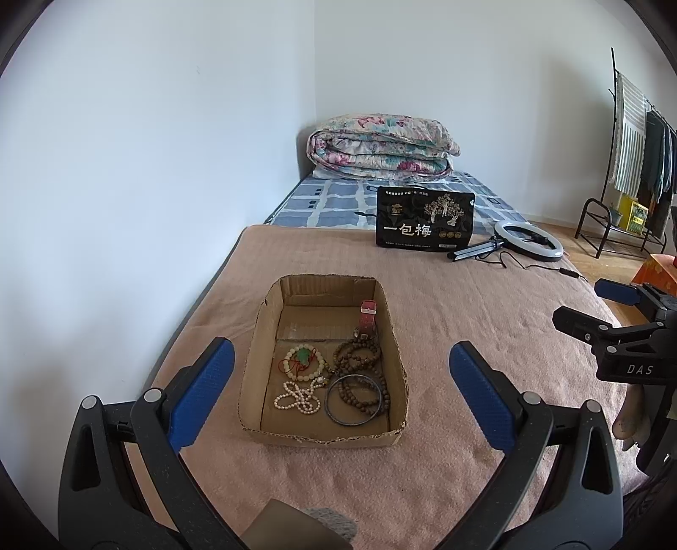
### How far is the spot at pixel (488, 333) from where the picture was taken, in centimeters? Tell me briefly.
It's roughly 38.2 cm from the lens.

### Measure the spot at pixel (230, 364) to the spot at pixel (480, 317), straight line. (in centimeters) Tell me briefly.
Around 43.6 cm.

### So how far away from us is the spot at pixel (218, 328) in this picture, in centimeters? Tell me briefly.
Around 39.3 cm.

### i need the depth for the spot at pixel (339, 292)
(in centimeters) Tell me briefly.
The camera is 43.1 cm from the spot at pixel (339, 292).

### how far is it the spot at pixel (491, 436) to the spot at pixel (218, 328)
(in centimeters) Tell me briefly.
They're about 41.7 cm apart.

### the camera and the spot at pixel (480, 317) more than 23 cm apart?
Yes

